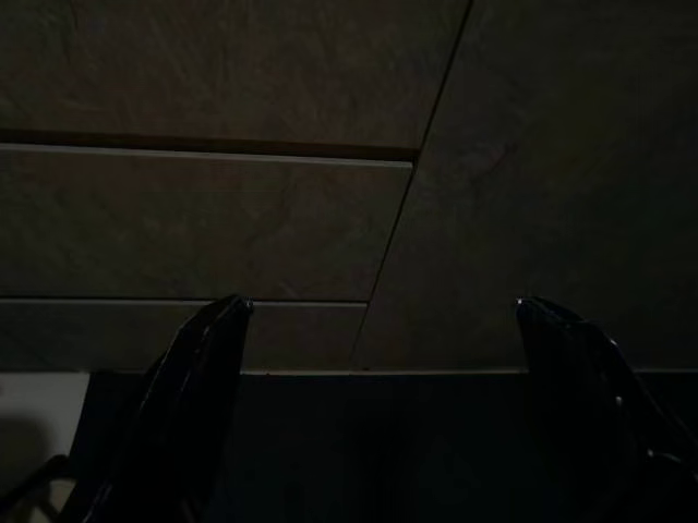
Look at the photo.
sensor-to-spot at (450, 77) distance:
0.310 m
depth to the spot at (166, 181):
0.376 m
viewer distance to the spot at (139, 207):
0.401 m
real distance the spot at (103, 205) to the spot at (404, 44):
0.293 m
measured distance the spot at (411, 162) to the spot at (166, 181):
0.208 m
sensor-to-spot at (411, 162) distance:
0.377 m
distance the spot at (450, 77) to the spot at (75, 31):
0.239 m
